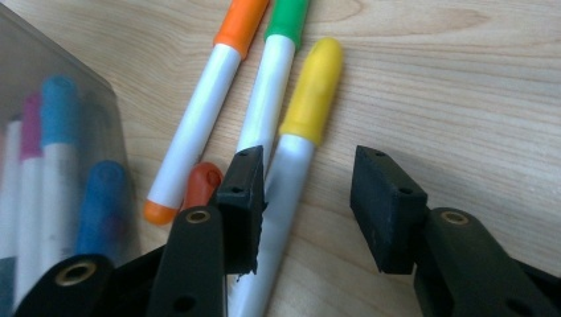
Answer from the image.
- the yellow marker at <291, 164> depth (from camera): 11.2 cm
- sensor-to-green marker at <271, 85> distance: 12.5 cm
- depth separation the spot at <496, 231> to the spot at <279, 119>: 3.6 cm
